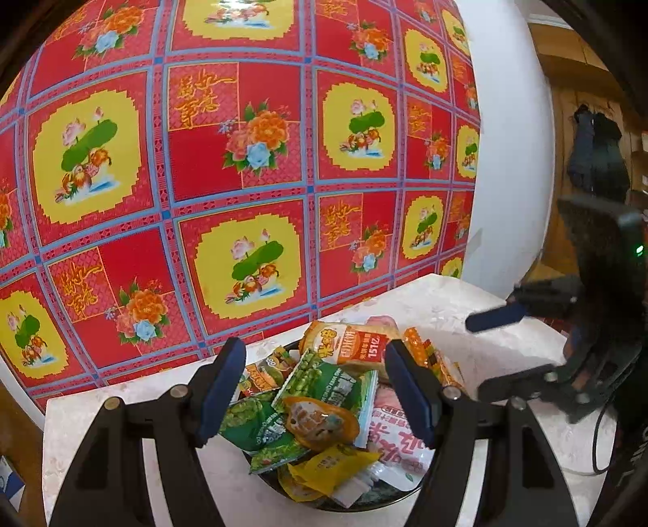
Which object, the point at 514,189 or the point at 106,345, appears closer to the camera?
the point at 106,345

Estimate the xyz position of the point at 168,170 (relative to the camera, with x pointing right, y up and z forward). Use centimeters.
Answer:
(-12.5, 9.1, 17.1)

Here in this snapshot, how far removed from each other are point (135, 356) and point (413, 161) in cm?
44.1

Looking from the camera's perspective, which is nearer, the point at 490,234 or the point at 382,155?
the point at 382,155

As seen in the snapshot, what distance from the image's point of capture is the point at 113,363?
0.642ft

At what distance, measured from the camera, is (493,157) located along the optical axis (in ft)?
1.487

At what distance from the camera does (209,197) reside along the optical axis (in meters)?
0.202

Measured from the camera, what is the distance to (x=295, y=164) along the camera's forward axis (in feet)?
0.763

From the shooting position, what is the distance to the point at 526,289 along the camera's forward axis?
0.162m

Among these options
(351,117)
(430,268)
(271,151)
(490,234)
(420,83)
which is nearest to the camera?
(271,151)

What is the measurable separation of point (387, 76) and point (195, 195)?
0.280m

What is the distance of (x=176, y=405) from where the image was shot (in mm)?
65

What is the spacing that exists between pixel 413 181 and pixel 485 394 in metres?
0.311

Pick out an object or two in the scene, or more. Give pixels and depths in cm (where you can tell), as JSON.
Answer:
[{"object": "dark bowl", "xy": [365, 505]}, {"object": "pale bench", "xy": [446, 296], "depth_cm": 32.8}]

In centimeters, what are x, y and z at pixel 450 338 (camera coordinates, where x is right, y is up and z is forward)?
(16.0, -7.2, 25.2)

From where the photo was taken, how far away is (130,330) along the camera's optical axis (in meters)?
0.199

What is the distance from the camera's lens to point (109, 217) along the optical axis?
0.509 feet

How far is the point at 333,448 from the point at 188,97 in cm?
28.1
